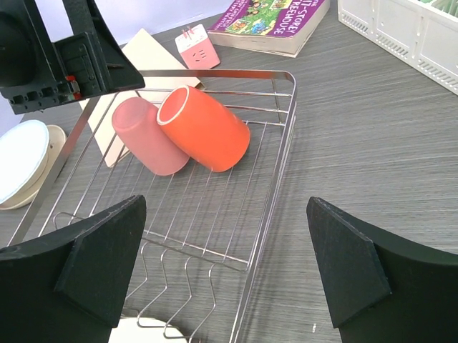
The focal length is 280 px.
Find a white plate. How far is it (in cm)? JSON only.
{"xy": [24, 143], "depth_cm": 59.2}
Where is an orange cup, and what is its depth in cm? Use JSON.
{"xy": [207, 131], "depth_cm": 33.1}
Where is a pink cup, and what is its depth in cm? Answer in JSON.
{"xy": [136, 125], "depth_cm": 34.0}
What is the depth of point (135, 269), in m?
0.398
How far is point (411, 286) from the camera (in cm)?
6.5
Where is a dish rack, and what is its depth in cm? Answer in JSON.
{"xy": [209, 218], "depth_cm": 39.3}
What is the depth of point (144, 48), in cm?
64.4
